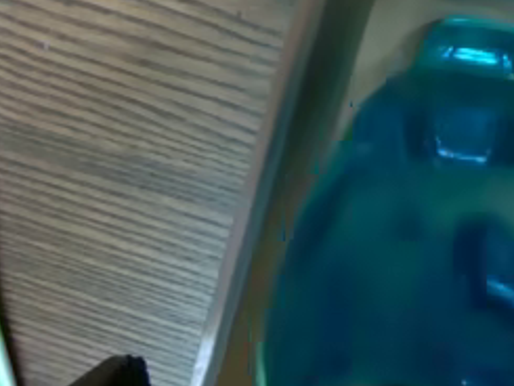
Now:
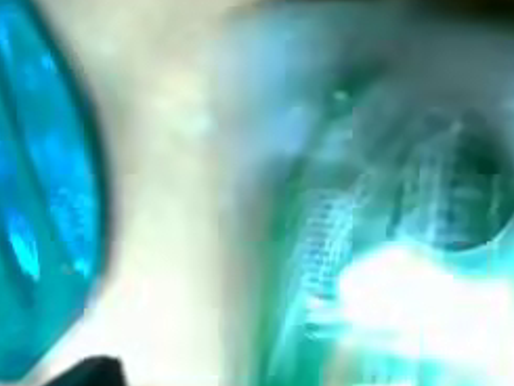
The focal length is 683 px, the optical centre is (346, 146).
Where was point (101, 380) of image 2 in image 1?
on the gripper
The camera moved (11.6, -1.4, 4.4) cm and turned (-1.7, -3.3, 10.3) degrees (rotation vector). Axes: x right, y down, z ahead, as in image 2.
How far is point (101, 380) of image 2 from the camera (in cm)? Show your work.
In image 1: it moves with the camera, so can't triangulate
Depth ≈ 8.8 cm
